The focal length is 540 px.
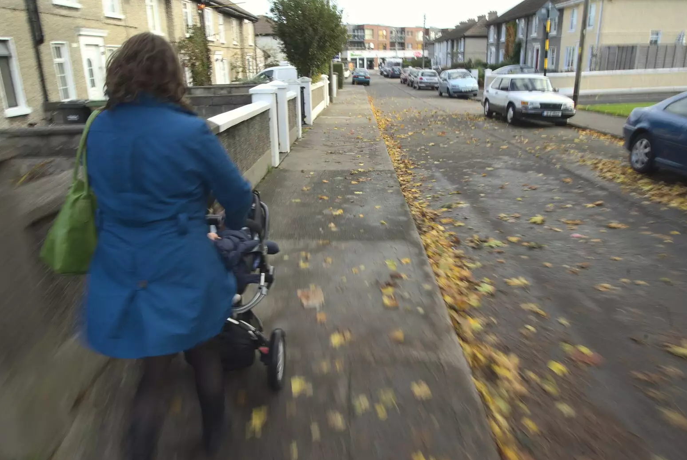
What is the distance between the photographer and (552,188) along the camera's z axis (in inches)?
349

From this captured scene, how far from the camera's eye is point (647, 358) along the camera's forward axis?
3.72 metres

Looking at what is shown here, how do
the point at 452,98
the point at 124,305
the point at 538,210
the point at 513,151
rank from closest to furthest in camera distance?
1. the point at 124,305
2. the point at 538,210
3. the point at 513,151
4. the point at 452,98

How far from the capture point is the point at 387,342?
381 centimetres

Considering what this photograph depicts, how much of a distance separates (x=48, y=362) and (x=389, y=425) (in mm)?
1754

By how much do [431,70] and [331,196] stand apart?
37.0 meters

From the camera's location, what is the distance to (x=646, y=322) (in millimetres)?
4242

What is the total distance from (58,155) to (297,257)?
3234 mm

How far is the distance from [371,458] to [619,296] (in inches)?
122

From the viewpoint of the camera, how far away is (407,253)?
5.66 meters

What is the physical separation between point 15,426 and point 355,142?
39.2 feet

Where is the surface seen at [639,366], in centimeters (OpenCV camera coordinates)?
(199, 92, 362)

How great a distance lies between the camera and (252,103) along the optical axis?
9630 millimetres

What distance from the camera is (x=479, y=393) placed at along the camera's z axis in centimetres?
323

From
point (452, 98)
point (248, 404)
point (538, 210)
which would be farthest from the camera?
point (452, 98)

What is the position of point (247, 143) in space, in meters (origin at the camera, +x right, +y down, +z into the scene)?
(-1.40, -1.27, 7.84)

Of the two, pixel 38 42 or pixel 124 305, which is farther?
pixel 38 42

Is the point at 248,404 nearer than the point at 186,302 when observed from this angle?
No

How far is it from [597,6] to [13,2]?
32065mm

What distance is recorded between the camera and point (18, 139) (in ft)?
20.1

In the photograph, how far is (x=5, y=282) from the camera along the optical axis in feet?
7.33

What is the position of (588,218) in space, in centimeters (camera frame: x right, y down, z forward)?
(326, -16, 713)

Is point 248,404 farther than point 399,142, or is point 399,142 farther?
point 399,142
